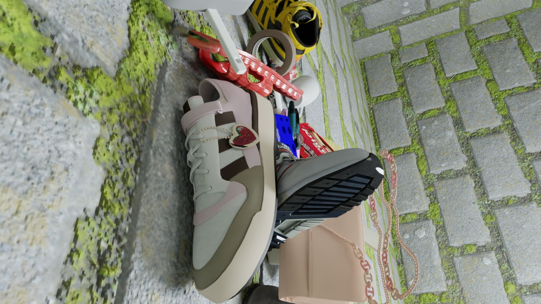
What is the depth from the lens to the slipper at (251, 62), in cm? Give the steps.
Opposite edges: (188, 42), (303, 91)
Physical span across the line of sight ~ 19.3 cm
Span in pixels = sqrt((303 - 188)**2 + (91 - 42)**2) = 125 px
Focal length ~ 390 px
Distance from the camera = focal length * physical span / span in pixels = 390 * 19.3 / 125 = 60.2 cm
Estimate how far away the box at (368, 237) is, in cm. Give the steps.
Opposite edges: (268, 253), (378, 236)
Physical span across the line of sight ~ 19.1 cm
Span in pixels = sqrt((378 - 268)**2 + (253 - 236)**2) = 111 px
Distance from the camera = focal length * physical span / span in pixels = 390 * 19.1 / 111 = 67.1 cm
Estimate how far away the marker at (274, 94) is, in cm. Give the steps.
Opposite edges: (267, 63), (280, 114)
Physical span across the line of sight ~ 11.3 cm
Span in pixels = sqrt((280 - 267)**2 + (114 - 63)**2) = 53 px
Distance from the camera = focal length * physical span / span in pixels = 390 * 11.3 / 53 = 83.2 cm
